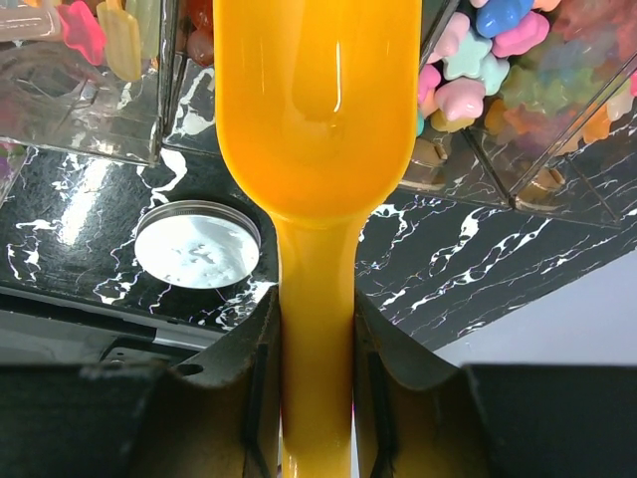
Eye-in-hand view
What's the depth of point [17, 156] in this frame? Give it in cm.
Around 20.0 cm.

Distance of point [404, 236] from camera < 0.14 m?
No

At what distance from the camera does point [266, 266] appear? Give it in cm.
That's 31.4 cm.

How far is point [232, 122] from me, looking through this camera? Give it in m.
That's 0.096 m.

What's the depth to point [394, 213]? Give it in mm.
Point [394, 213] sits about 284 mm away.

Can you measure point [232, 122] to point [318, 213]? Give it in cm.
They're about 3.1 cm apart.

